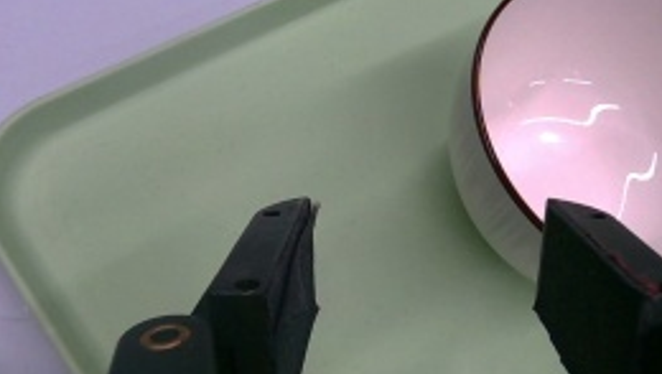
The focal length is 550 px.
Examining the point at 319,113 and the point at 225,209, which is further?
the point at 319,113

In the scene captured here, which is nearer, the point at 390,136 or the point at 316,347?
the point at 316,347

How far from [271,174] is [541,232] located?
101mm

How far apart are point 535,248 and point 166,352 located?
4.45 inches

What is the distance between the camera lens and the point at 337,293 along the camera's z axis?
193 millimetres

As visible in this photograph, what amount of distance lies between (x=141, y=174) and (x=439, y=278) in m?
0.112

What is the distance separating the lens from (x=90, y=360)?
17.1 centimetres

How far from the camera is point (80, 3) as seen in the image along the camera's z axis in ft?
0.723

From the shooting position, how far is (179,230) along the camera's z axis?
0.193 meters

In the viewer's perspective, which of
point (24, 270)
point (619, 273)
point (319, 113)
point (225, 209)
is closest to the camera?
point (619, 273)

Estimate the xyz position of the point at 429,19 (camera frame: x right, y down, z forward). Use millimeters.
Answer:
(44, -75, 248)

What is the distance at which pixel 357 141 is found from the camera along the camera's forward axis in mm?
218

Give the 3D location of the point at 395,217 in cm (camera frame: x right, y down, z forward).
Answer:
(2.5, 1.2, 20.8)

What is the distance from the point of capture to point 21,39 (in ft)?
0.691

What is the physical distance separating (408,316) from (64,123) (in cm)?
13.6

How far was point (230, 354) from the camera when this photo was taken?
2.99 inches

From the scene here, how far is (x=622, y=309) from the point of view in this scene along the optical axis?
0.073 meters

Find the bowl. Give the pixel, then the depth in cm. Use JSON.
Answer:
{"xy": [637, 128], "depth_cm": 20.6}
